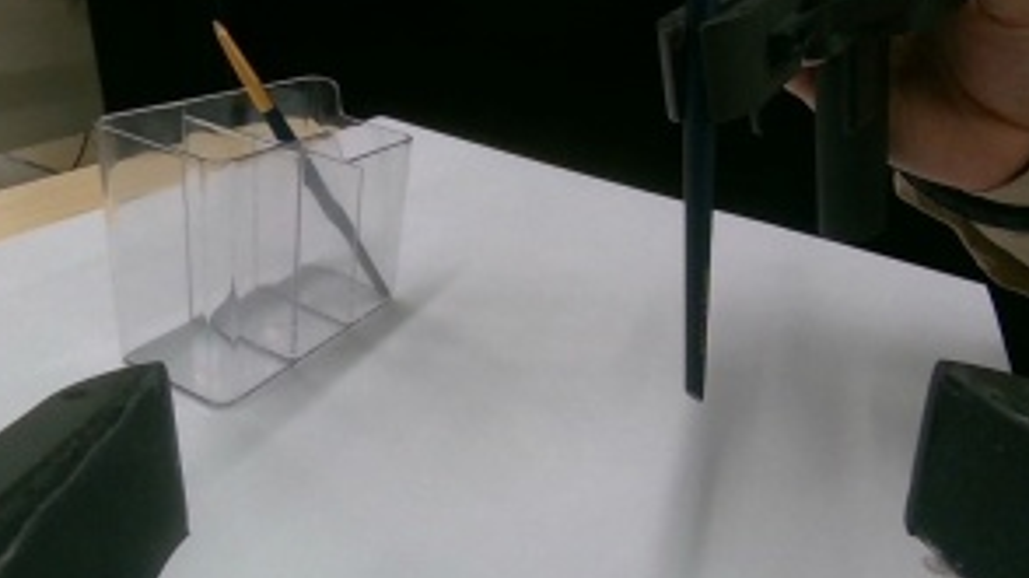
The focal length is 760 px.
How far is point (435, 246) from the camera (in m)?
0.456
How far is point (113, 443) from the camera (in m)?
0.076
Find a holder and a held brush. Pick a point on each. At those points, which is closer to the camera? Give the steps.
Holder: pixel (253, 250), depth ≈ 27.6 cm
Held brush: pixel (694, 197), depth ≈ 19.1 cm
Depths: 19.1 < 27.6
Closer: held brush
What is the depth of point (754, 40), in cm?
17.4
